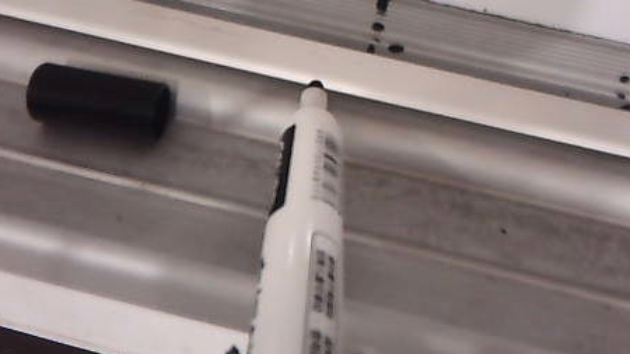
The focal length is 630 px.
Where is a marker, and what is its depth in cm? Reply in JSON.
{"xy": [294, 332], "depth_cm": 9.3}
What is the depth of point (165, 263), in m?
0.138
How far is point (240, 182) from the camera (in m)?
0.157
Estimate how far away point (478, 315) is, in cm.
14.0
